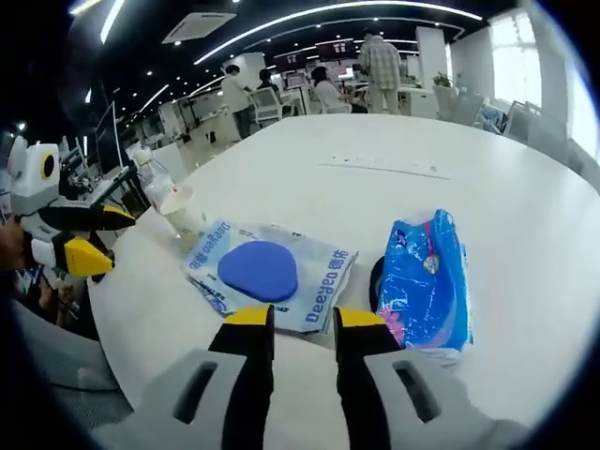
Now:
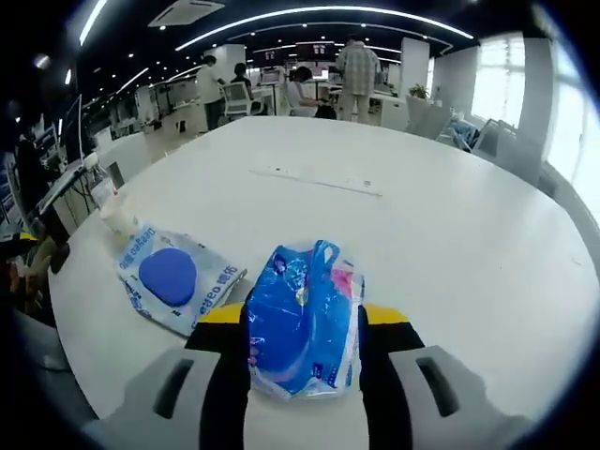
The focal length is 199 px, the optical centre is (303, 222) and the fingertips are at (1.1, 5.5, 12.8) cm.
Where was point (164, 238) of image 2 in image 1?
[244, 231]
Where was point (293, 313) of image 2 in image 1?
[425, 282]
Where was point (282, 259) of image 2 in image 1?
[402, 233]
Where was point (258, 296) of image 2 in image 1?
[391, 271]
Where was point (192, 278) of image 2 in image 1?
[293, 269]
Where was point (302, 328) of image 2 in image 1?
[441, 293]
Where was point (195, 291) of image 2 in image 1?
[299, 281]
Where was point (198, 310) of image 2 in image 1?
[313, 301]
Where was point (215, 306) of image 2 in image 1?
[336, 291]
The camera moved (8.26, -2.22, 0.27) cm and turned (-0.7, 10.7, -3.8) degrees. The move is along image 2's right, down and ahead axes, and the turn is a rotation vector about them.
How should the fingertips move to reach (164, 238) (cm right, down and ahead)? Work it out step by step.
Same point in image 1: (244, 231)
Lens distortion: too large to triangulate
Estimated depth: about 25.9 cm
Right of the camera: about -22.1 cm
Down from the camera: about 2.6 cm
From the fingertips = (right, down, depth) - fingertips = (-22.1, 2.6, 25.9) - (1.1, 5.5, 12.8) = (-23.2, -2.9, 13.1) cm
Would the fingertips close on that exact spot? no
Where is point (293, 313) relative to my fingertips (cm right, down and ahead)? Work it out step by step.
Same point in image 1: (425, 282)
Lens distortion: too large to triangulate
Estimated depth: about 15.3 cm
Right of the camera: about -0.8 cm
Down from the camera: about 7.6 cm
From the fingertips = (right, down, depth) - fingertips = (-0.8, 7.6, 15.3) - (1.1, 5.5, 12.8) = (-1.9, 2.1, 2.5) cm
Would the fingertips close on that exact spot? no
